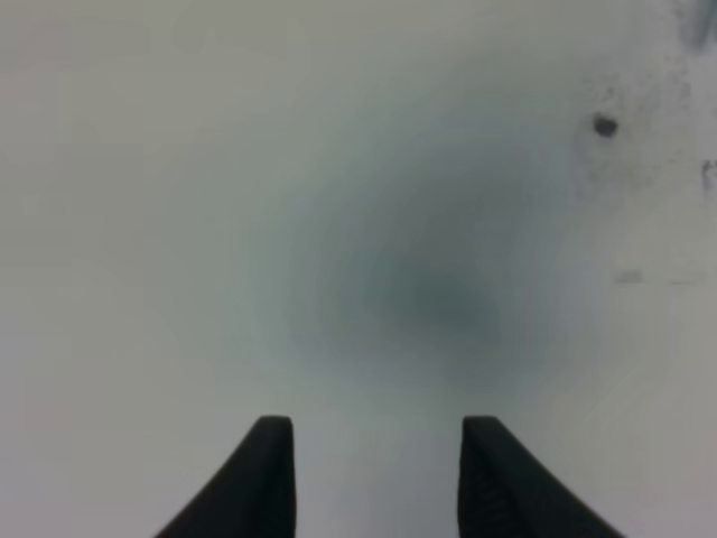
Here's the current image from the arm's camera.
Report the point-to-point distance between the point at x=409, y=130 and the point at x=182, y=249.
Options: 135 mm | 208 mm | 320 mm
135 mm

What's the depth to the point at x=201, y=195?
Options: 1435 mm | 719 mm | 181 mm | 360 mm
360 mm

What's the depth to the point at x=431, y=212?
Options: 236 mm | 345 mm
345 mm

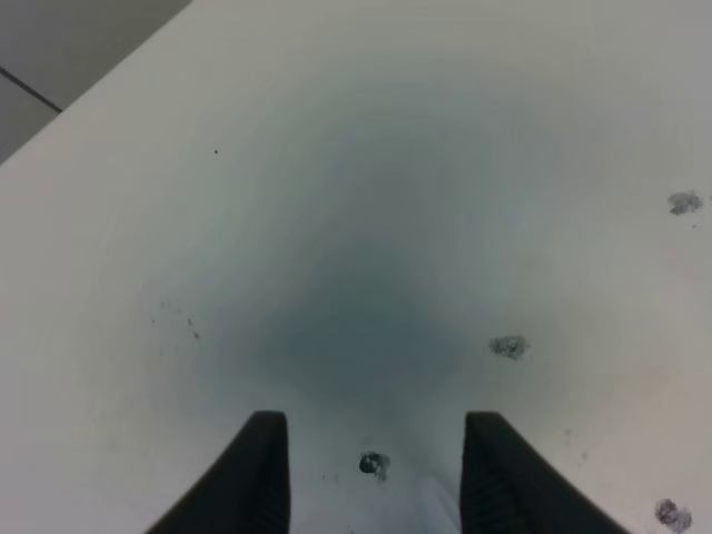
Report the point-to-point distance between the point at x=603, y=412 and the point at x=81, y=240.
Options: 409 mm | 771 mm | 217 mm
217 mm

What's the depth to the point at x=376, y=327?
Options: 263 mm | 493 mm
263 mm

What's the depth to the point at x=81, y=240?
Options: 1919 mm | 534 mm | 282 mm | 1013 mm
282 mm

